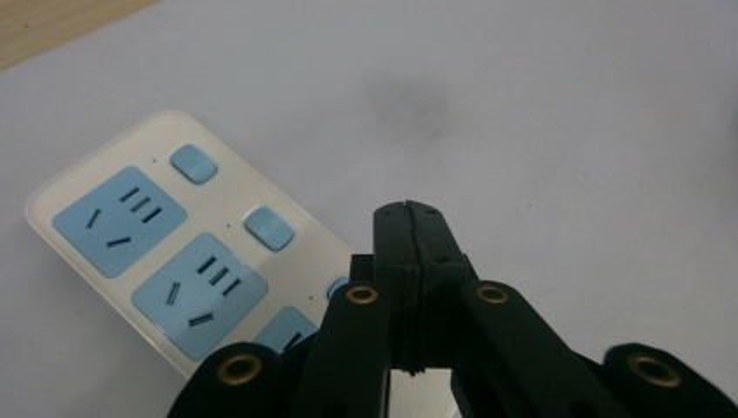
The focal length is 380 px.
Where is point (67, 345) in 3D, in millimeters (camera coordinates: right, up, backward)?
(-116, -52, -144)

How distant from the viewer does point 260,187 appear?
0.509 ft

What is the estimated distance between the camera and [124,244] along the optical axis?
135 mm

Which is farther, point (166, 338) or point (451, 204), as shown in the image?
point (451, 204)

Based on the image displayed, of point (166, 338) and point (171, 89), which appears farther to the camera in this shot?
point (171, 89)

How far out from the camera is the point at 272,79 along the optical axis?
0.715 feet

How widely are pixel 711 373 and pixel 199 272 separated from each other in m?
0.24

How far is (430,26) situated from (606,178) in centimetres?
15.2

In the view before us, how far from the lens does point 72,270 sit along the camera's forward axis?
0.16 m

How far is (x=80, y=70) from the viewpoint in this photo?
0.20 meters

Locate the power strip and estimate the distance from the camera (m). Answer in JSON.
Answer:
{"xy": [166, 253], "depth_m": 0.136}

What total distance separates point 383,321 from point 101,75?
0.22m

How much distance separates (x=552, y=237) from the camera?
0.663 feet

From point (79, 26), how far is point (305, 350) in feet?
0.92

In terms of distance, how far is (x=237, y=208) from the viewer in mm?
149

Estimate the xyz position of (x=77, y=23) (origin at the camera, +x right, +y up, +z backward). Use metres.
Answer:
(-0.185, 0.118, -0.238)

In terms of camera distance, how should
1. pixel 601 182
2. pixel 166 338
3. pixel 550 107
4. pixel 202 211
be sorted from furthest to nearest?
pixel 550 107 → pixel 601 182 → pixel 202 211 → pixel 166 338

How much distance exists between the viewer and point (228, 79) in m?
0.21
